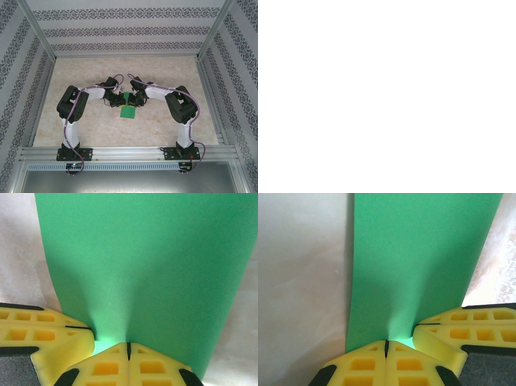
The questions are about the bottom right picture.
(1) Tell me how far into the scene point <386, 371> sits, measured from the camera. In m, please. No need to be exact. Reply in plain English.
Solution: The distance from the camera to point <386, 371> is 0.06 m.
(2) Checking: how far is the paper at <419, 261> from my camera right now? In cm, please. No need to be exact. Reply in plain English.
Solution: The range from the camera to the paper at <419, 261> is 8 cm.
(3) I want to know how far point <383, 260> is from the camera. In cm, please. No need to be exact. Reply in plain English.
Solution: Point <383, 260> is at a depth of 6 cm.
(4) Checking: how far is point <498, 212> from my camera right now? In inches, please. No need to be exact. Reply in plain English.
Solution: Measured from the camera, point <498, 212> is 5 in away.
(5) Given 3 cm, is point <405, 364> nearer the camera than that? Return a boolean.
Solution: False
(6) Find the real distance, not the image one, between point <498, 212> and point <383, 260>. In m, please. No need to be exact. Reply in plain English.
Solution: Taking depth into account, point <498, 212> and point <383, 260> are 0.11 m apart.
